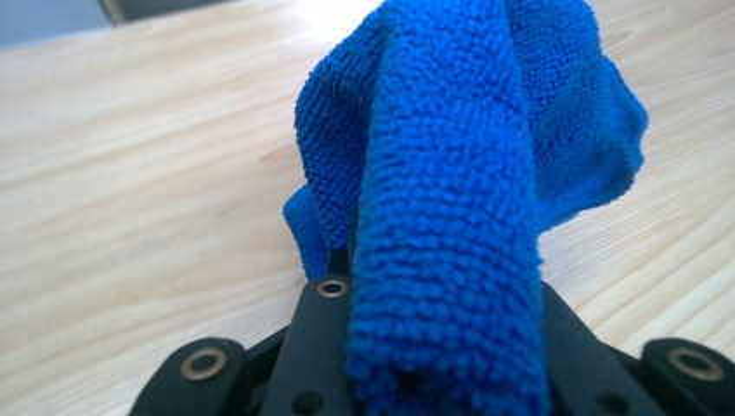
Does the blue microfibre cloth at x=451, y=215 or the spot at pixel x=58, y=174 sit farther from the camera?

The spot at pixel x=58, y=174

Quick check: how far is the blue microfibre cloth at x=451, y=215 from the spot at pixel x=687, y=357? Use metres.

0.049 m

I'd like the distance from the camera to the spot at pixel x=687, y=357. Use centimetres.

6.5 cm

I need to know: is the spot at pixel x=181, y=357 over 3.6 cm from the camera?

Yes

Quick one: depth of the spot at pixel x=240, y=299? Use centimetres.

17.6 cm

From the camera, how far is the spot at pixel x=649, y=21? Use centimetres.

33.5 cm

